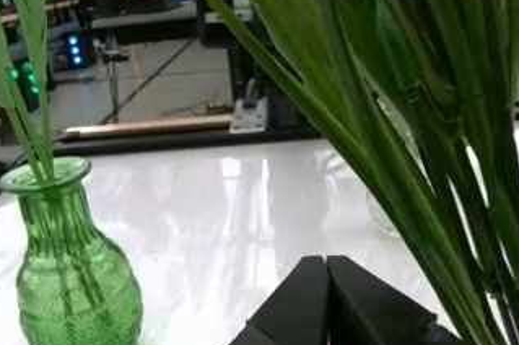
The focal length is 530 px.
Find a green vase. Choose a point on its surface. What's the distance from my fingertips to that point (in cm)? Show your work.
Where the fingertips would meet: at (328, 289), depth ≈ 11.0 cm
Green vase: at (77, 283), depth ≈ 30.0 cm
Forward = object depth − fingertip depth = 30.0 − 11.0 = 19.0 cm
Right of the fingertips ≈ -12.5 cm
Down from the fingertips ≈ 3.0 cm
Distance = √(forward² + right² + down²) = √(19.0² + (-12.5)² + 3.0²) = 22.9 cm
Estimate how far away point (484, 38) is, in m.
0.089
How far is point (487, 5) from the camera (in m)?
0.087
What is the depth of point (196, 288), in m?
0.406
